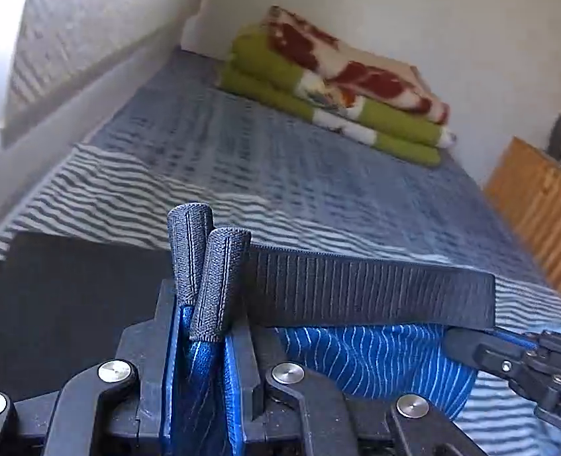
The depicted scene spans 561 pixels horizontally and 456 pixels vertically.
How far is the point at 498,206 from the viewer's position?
5.061 feet

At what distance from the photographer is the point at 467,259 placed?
1008 mm

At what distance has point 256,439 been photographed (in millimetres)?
68

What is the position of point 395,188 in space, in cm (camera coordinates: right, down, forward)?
(35.2, -11.2, 121.1)

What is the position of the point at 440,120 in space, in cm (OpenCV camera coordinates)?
(63.5, -39.2, 146.0)

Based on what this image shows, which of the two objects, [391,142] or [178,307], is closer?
[178,307]

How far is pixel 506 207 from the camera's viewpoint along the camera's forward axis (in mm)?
1492

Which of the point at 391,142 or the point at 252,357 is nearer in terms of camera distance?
the point at 252,357

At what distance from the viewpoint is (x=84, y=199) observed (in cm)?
62.8

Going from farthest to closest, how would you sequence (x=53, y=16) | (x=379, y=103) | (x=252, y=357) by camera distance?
(x=379, y=103) → (x=53, y=16) → (x=252, y=357)

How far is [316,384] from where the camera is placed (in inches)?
3.06

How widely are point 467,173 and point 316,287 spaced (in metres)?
1.832

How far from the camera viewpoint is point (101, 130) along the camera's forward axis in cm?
83.7

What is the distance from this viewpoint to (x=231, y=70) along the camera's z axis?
1.386 meters

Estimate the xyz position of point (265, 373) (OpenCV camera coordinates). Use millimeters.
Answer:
(-2, 31, 82)

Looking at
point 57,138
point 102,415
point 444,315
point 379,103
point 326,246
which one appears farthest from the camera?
point 379,103

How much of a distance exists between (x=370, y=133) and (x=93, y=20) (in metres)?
1.100

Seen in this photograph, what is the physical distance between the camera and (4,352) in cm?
28.3

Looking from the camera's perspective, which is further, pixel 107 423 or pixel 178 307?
pixel 178 307

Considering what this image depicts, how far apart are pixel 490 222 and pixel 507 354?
1308 millimetres

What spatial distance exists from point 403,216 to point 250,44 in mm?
790

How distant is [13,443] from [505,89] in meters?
2.155

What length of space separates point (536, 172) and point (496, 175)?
254mm
